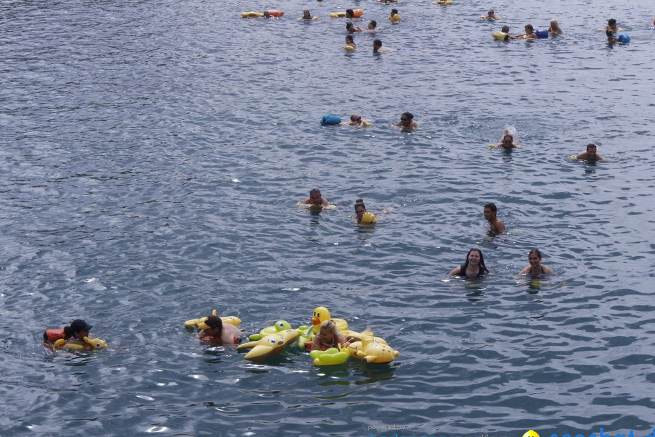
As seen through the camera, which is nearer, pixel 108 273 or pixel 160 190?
pixel 108 273

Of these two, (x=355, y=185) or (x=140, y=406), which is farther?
(x=355, y=185)

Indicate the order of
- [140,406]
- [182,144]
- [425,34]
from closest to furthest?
[140,406], [182,144], [425,34]

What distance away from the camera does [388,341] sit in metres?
16.5

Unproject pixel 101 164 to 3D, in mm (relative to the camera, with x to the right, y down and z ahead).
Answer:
(-7367, -1744, 25863)

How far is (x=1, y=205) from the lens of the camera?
23.4 metres

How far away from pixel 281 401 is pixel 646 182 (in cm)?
1414

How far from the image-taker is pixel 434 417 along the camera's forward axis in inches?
555

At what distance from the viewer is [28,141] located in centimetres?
2791

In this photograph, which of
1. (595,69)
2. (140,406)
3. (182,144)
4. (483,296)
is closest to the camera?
(140,406)

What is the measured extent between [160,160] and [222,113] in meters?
4.81

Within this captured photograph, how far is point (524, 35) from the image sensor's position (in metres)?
39.3

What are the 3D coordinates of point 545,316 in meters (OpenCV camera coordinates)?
(4.68, 2.10, 17.13)

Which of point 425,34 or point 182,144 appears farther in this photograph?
point 425,34

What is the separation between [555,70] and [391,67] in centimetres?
708

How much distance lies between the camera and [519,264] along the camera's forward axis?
19294mm

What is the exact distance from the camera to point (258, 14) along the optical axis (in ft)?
149

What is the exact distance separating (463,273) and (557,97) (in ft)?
47.7

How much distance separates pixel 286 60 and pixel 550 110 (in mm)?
13136

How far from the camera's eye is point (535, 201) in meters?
22.5

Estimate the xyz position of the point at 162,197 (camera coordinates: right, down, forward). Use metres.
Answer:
(-4.88, -0.63, 23.58)

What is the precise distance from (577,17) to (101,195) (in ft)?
97.3

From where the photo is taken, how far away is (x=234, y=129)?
93.8 ft
